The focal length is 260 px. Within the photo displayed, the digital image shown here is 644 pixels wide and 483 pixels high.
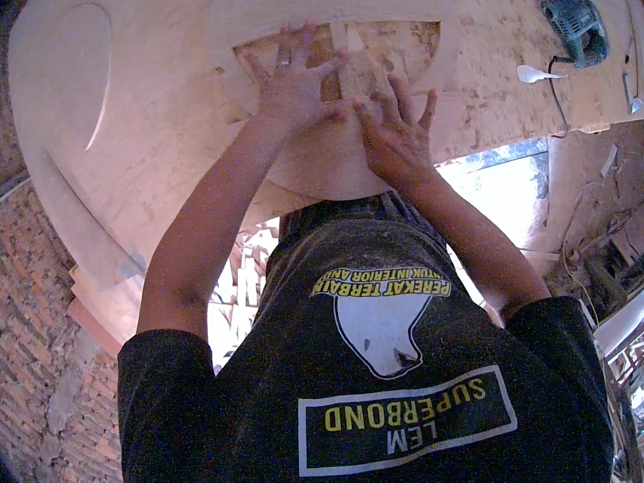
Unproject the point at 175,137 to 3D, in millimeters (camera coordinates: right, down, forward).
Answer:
(-264, -182, 388)

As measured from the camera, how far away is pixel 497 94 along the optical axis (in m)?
0.342

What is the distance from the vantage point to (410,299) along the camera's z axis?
8.55 inches

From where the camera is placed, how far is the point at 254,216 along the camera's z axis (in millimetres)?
486

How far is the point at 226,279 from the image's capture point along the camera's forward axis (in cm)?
152.5

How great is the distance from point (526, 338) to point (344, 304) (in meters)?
0.235

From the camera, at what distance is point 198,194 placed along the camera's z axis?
10.19 inches

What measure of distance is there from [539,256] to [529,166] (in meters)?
0.661

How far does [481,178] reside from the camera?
3.959 feet

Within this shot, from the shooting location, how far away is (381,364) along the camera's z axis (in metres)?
0.168

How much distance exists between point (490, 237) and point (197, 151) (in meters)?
0.489

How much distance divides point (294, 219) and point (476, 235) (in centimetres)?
34.0

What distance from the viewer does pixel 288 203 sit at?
47.2 cm

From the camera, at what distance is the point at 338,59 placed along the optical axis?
12.47 inches

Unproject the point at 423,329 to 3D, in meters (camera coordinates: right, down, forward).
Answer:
(0.085, 0.075, 0.200)

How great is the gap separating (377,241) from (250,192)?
0.151m

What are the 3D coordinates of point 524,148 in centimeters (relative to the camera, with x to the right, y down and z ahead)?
(111.9, -52.3, 106.2)

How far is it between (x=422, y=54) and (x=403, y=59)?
3.5 centimetres
